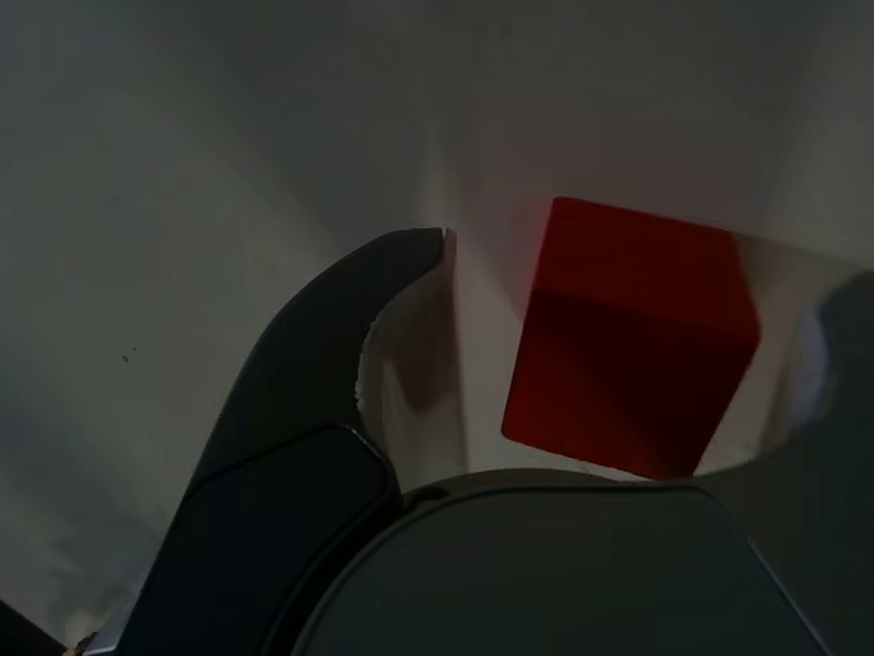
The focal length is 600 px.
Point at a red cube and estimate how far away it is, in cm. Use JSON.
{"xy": [640, 343], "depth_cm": 10.4}
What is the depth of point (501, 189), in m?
0.141
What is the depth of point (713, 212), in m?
0.132
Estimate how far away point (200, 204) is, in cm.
16.6
